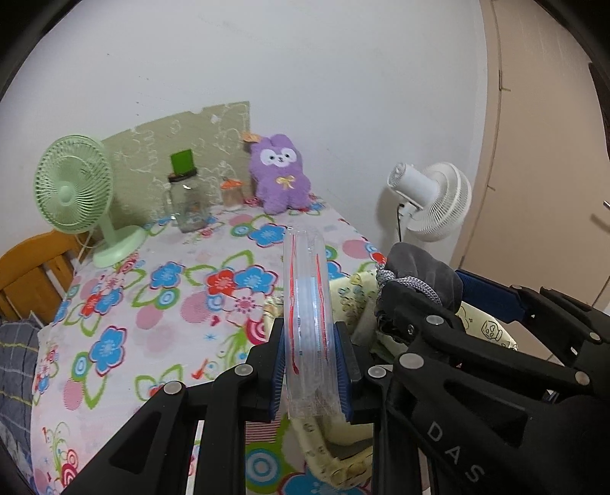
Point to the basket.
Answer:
[354,290]

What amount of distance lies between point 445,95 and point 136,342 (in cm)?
118.3

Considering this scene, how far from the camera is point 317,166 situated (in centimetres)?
67.0

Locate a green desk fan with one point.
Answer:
(76, 197)

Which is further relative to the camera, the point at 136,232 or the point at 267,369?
the point at 136,232

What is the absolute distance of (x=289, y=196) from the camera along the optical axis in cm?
53.6

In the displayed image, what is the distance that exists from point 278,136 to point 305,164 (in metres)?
0.129

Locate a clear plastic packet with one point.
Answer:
(307,308)

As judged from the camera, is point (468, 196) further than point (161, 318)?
Yes

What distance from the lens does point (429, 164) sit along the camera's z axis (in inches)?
31.71

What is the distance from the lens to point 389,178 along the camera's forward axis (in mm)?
687

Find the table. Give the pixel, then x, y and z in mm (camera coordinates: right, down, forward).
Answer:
(160,294), at (-249, 48, 339)

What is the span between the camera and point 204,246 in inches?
17.69

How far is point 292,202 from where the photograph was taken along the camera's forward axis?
546mm

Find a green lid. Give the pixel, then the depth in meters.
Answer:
(182, 162), 0.413 meters

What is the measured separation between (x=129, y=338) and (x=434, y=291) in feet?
1.238

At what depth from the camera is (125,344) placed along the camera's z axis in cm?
25.4

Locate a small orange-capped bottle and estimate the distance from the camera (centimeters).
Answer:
(232, 192), 53.6 centimeters

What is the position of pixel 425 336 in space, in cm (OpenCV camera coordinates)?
(4.0, 2.4, 7.0)

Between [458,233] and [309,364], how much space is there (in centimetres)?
132.0

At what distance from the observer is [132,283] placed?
358mm

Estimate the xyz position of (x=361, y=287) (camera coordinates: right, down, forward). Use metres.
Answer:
(0.052, 0.021, 0.224)

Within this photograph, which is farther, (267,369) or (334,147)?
(334,147)
